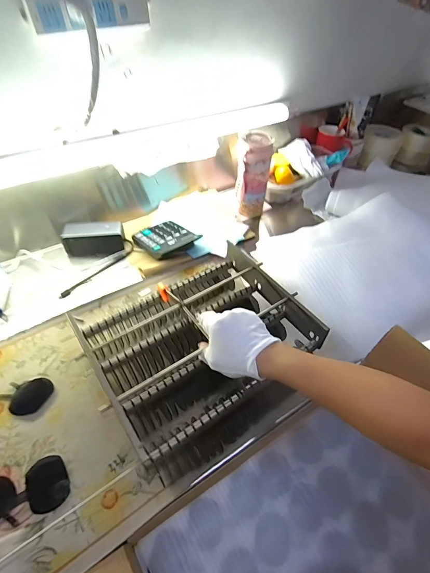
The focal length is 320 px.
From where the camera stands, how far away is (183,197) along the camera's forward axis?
856 millimetres

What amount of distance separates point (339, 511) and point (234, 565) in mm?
170

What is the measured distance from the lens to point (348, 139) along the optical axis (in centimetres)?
100.5

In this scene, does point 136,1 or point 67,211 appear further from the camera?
point 67,211

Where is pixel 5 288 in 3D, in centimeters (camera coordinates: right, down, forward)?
(-41.2, 0.5, 63.8)

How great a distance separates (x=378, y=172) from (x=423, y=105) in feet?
1.28

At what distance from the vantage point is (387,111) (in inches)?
48.84

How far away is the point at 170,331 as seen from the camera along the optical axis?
20.10 inches

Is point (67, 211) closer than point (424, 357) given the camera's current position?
No

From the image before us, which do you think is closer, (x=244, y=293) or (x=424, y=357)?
(x=424, y=357)

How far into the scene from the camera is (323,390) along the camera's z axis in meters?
0.37

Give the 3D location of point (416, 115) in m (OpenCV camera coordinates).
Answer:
(0.744, -0.632, 1.182)

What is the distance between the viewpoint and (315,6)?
0.82 m

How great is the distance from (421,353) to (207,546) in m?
0.40

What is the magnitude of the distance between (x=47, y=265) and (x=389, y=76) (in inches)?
47.56

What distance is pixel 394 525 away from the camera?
17.62 inches

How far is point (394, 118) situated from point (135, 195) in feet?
3.44

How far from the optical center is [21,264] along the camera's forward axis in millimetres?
722

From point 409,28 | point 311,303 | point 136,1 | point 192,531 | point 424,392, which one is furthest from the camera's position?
point 409,28

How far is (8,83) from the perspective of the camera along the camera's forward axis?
55.4cm

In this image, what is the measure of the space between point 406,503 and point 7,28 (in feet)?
3.11

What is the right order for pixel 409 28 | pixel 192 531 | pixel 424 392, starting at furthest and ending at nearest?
1. pixel 409 28
2. pixel 192 531
3. pixel 424 392

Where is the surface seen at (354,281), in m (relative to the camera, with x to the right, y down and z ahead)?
(0.368, -0.014, 0.842)
